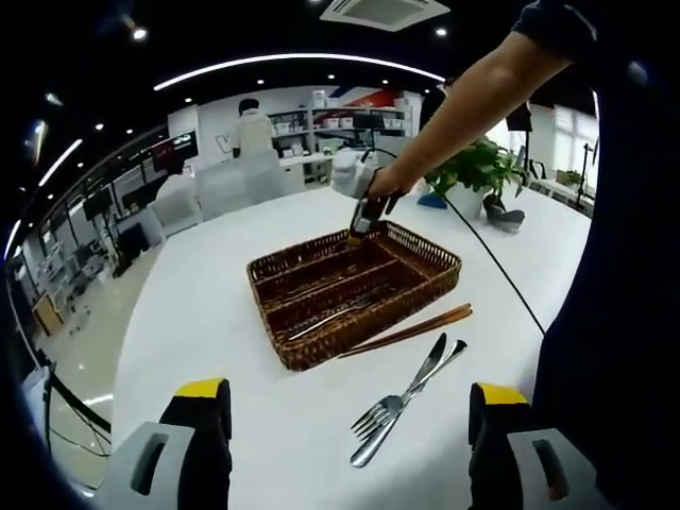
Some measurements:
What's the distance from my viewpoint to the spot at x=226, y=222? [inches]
31.0in
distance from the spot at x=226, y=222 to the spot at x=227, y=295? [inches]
20.2in
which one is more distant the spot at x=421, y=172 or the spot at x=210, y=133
the spot at x=210, y=133
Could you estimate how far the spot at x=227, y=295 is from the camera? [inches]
16.2in
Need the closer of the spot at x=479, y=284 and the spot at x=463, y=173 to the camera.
the spot at x=479, y=284
